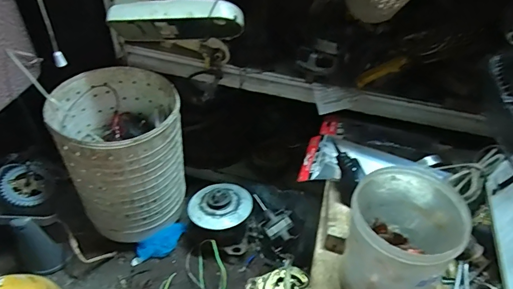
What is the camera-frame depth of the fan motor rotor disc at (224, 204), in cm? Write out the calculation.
Opposite edges: (187, 206), (253, 206)
True size across the view ≈ 16.2 cm
Size in the image = 253 − 187 = 66 px
Focal length ≈ 380 px
Depth = focal length × true size / size in the image = 380 × 16.2 / 66 = 93.3 cm
